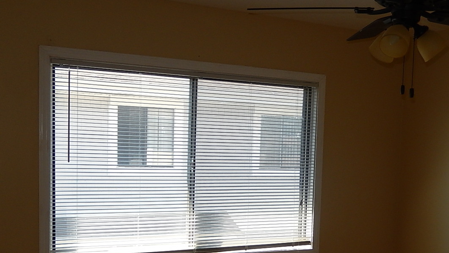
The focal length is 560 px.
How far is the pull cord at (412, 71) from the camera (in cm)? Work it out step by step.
Endpoints: (413, 37), (411, 98)
Actual size ≈ 21.0 cm
Size in pixels = √((413 − 411)² + (98 − 37)²) = 61 px
Depth = focal length × actual size ÷ size in pixels = 560 × 21.0 ÷ 61 = 192.8 cm
